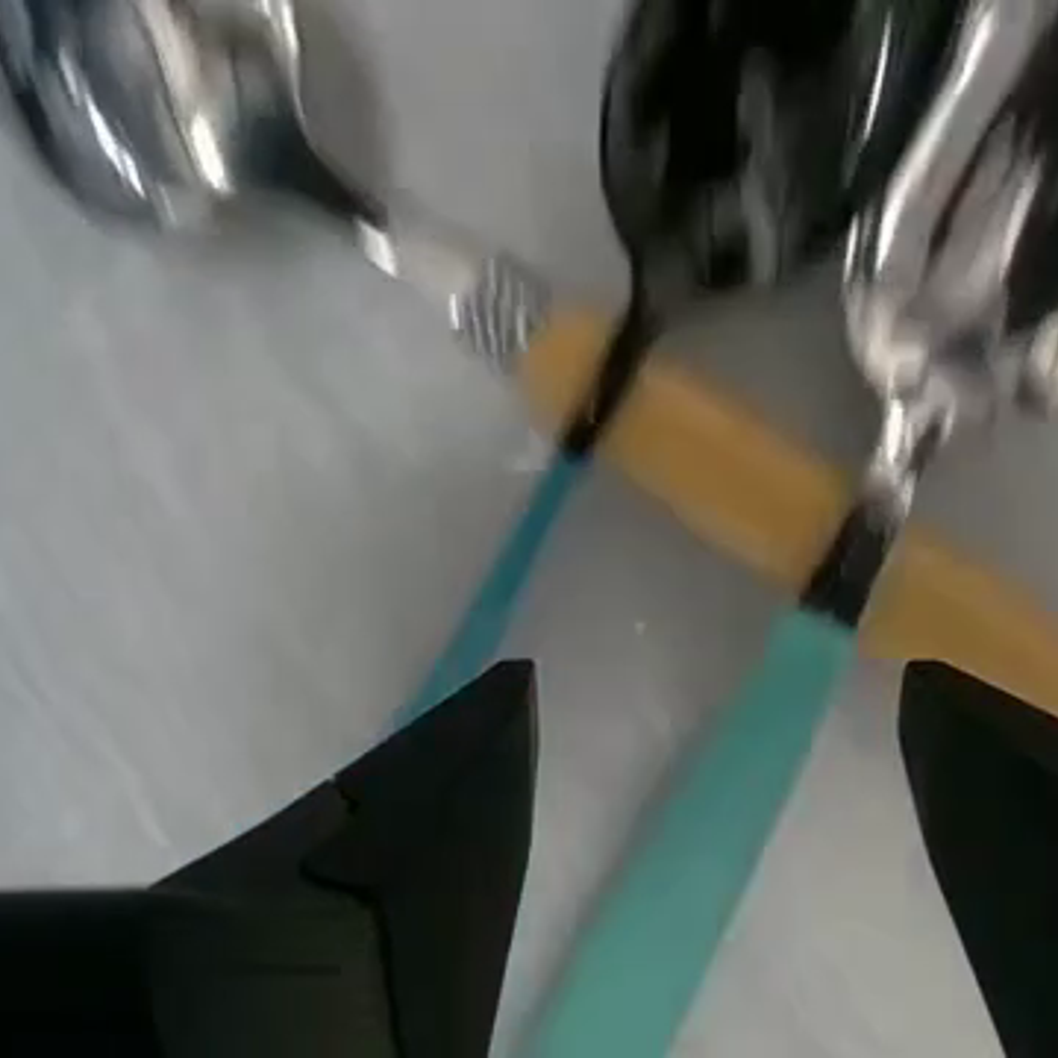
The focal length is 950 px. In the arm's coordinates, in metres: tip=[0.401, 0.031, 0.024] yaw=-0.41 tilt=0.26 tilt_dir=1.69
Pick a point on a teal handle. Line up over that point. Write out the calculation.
Teal handle: pixel (618, 1003)
Where the gripper would land: (731, 631)
Error right in the image ≈ -0.017 m
Error up in the image ≈ -0.059 m
Image right, in the arm's axes = (cos(yaw), sin(yaw)) = (cos(-0.41), sin(-0.41)) = (0.917, -0.399)
Image up, in the arm's axes = (-sin(yaw), cos(yaw)) = (0.399, 0.917)
Move = error right * image right + error up * image up = -0.017 * (0.917, -0.399) + (-0.059) * (0.399, 0.917) = (-0.039, -0.047) m
New position = tip + move = (0.401, 0.031) + (-0.039, -0.047) = (0.362, -0.016) m
Distance to move = sqrt((-0.039)^2 + (-0.047)^2) = 0.061 m
Already lined up (within 0.02 m)? 0.061 >= 0.02, so no
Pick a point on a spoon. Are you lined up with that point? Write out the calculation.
Spoon: pixel (1024, 245)
Where the gripper would land: (731, 631)
Error right in the image ≈ 0.033 m
Error up in the image ≈ 0.052 m
Image right, in the arm's axes = (cos(yaw), sin(yaw)) = (cos(-0.41), sin(-0.41)) = (0.917, -0.399)
Image up, in the arm's axes = (-sin(yaw), cos(yaw)) = (0.399, 0.917)
Move = error right * image right + error up * image up = 0.033 * (0.917, -0.399) + 0.052 * (0.399, 0.917) = (0.051, 0.035) m
New position = tip + move = (0.401, 0.031) + (0.051, 0.035) = (0.452, 0.066) m
Distance to move = sqrt(0.051^2 + 0.035^2) = 0.062 m
Lined up (within 0.02 m)? 0.062 >= 0.02, so no
